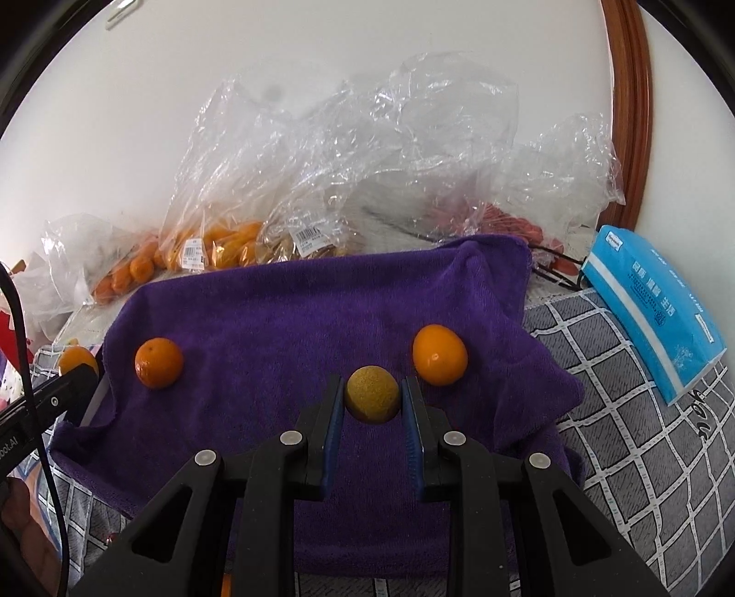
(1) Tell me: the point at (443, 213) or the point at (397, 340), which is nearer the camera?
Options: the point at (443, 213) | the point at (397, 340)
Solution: the point at (397, 340)
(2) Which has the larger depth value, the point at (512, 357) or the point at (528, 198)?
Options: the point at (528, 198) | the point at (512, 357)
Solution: the point at (528, 198)
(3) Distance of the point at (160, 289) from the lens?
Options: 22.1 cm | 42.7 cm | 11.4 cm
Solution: 22.1 cm
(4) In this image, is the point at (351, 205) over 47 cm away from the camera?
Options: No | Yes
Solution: No
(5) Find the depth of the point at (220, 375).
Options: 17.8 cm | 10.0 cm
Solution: 17.8 cm
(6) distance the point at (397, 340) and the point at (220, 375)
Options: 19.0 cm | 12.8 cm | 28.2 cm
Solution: 12.8 cm
